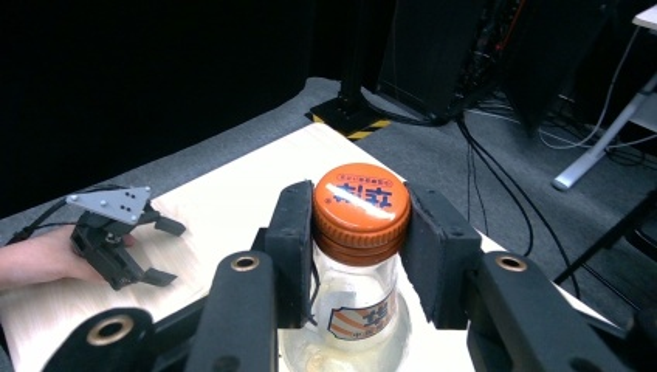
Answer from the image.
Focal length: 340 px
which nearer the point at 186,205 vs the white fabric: Can't see any white fabric
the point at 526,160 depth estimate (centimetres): 169.1
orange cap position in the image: 360,203
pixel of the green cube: Not visible
